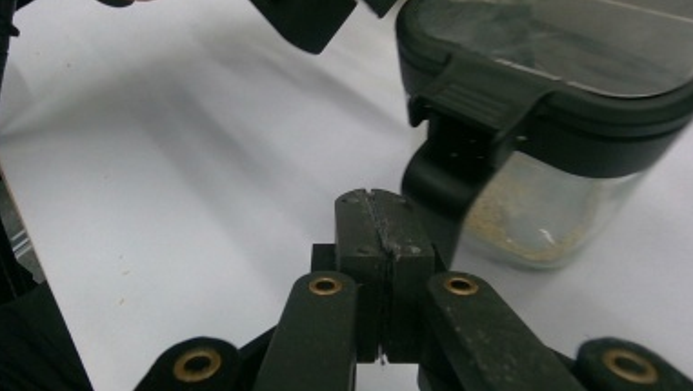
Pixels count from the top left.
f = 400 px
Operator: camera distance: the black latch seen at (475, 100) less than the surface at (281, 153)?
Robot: Yes.
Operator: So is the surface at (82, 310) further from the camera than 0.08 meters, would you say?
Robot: Yes.
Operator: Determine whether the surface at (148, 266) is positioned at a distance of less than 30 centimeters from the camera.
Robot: Yes.
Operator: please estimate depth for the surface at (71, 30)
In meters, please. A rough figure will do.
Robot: 0.33 meters.
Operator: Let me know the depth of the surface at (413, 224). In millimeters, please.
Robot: 87 millimeters.
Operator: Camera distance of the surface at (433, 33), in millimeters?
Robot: 112 millimeters.
